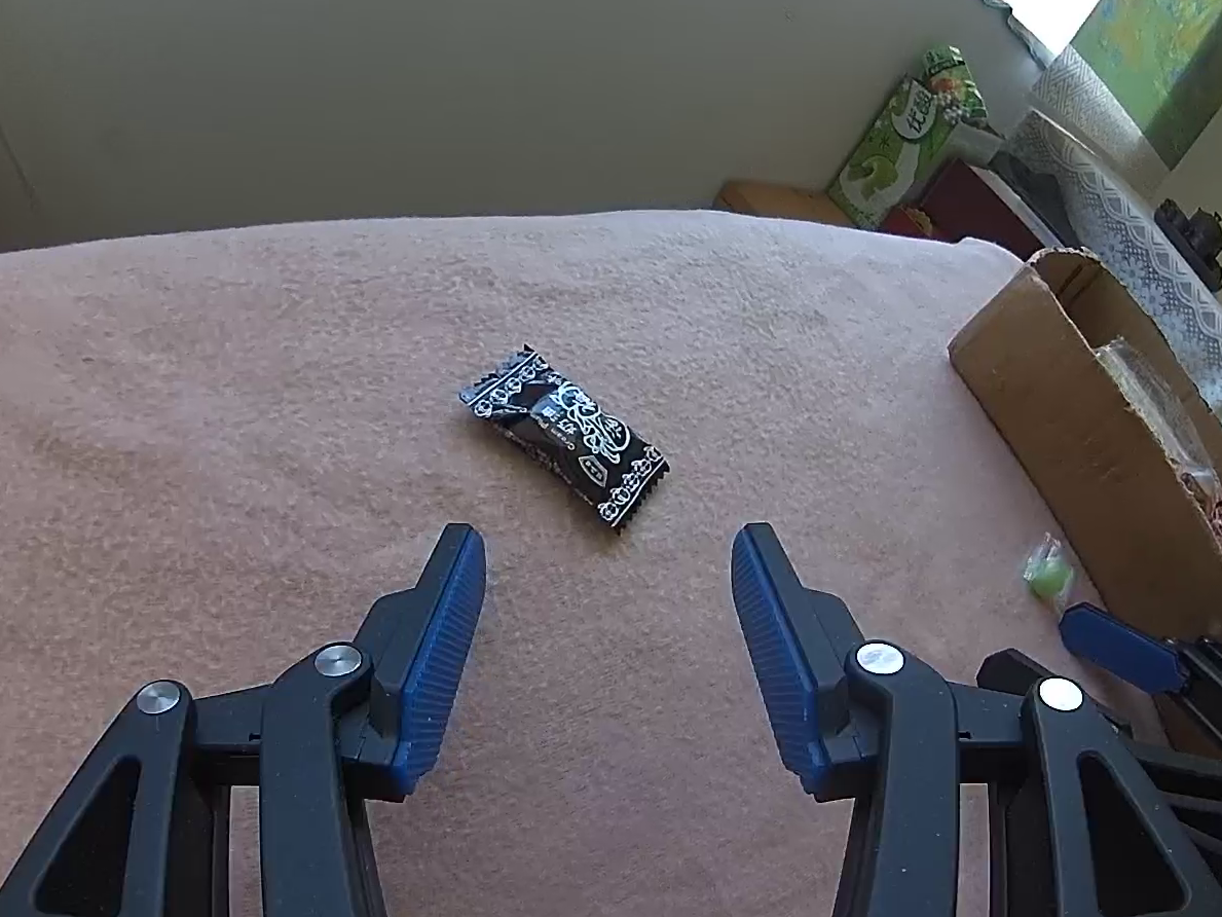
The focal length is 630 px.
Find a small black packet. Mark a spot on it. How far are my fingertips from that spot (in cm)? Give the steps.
Where the fingertips would meet: at (608, 541), depth ≈ 13.1 cm
Small black packet: at (526, 400), depth ≈ 15.6 cm
Forward = object depth − fingertip depth = 15.6 − 13.1 = 2.5 cm
Right of the fingertips ≈ -2.0 cm
Down from the fingertips ≈ -2.9 cm
Straight-line distance = √(forward² + right² + down²) = √(2.5² + (-2.0)² + (-2.9)²) = 4.3 cm
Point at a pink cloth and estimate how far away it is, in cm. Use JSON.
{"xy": [86, 474], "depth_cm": 10.4}
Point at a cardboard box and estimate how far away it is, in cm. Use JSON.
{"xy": [1137, 529], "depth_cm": 18.1}
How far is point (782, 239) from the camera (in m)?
0.262
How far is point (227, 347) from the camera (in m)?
0.139
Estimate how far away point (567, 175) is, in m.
0.707
